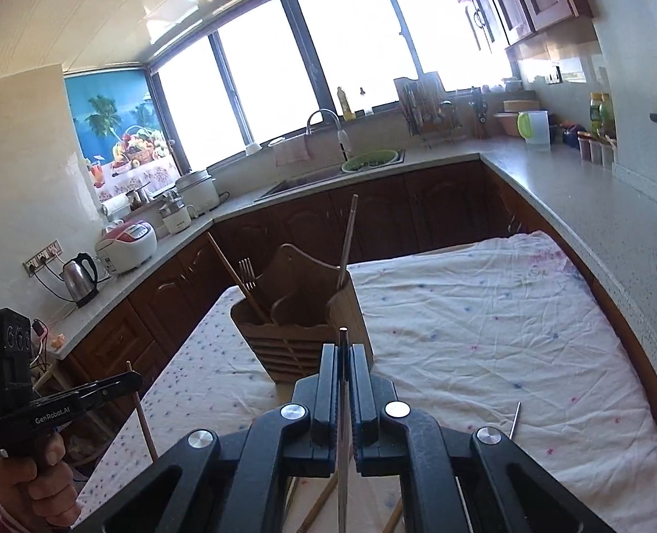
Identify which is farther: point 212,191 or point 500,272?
point 212,191

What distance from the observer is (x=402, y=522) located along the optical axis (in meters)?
0.19

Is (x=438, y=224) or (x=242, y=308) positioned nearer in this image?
(x=242, y=308)

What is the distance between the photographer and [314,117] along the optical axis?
73.67 inches

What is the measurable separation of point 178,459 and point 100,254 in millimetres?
1598

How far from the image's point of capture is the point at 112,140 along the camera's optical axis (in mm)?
1608

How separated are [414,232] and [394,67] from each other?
1157 mm

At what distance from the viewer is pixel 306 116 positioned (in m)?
1.94

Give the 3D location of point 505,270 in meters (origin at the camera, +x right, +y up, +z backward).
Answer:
(0.311, -0.005, -0.464)

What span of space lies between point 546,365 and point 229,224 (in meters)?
1.61

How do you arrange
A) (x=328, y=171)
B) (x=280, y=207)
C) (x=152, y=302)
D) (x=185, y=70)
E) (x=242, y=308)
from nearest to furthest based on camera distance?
(x=242, y=308) → (x=152, y=302) → (x=280, y=207) → (x=328, y=171) → (x=185, y=70)

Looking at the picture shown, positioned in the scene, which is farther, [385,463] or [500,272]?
[500,272]

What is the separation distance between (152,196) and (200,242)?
0.79m

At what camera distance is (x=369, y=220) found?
141.6 cm

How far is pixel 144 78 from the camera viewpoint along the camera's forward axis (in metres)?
1.85

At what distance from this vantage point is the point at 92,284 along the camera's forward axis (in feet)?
3.79

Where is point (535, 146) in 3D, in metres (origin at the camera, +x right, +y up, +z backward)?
(0.856, 0.512, -0.957)

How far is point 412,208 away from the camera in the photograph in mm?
1327

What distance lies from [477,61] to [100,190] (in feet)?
8.39

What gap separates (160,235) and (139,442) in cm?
166.5

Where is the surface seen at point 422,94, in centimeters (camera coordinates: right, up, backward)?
(48.8, 91.7, -134.2)

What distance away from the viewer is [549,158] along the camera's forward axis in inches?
31.05

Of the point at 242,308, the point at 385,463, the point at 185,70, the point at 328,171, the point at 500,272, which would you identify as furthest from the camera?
the point at 185,70
